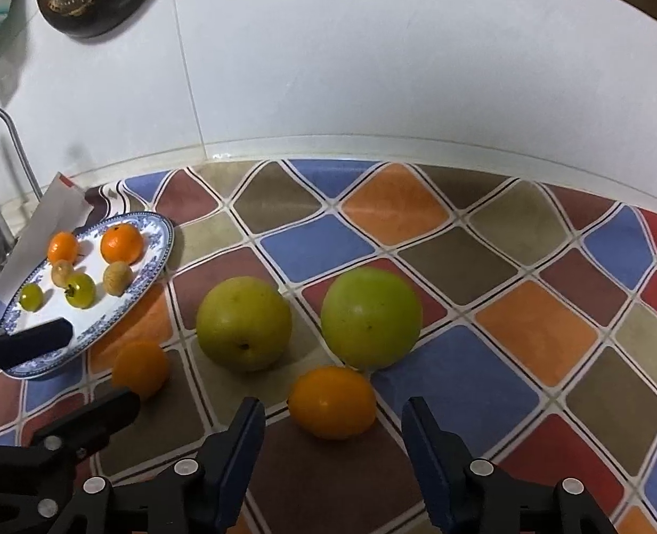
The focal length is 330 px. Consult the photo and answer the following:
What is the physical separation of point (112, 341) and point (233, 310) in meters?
0.121

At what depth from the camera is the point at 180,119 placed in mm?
307

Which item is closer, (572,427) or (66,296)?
(572,427)

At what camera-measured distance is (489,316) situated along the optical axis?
18.4 centimetres

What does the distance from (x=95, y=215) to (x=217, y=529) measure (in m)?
0.449

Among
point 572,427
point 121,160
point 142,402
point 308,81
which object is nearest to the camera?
point 572,427

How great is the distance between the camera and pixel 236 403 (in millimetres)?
152

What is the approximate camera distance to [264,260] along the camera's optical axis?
0.244 meters

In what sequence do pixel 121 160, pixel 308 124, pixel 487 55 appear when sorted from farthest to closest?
1. pixel 121 160
2. pixel 308 124
3. pixel 487 55

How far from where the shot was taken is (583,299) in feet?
0.611

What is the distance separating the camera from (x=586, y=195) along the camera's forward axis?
216mm

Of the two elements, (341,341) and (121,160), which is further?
(121,160)

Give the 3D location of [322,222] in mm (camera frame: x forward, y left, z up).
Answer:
(279, 5, 38)

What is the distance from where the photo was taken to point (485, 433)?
12.7 cm

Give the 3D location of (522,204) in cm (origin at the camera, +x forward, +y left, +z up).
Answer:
(23.3, -15.8, 5.7)

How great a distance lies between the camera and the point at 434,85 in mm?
234

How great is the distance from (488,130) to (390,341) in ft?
0.708

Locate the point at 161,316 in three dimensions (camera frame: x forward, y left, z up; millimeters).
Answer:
(207, 117, -31)

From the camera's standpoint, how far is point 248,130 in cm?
30.3

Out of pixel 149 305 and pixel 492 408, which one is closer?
pixel 492 408

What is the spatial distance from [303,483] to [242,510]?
3.0cm

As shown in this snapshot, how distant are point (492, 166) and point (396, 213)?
0.100 metres

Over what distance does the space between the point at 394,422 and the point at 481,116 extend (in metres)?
0.247
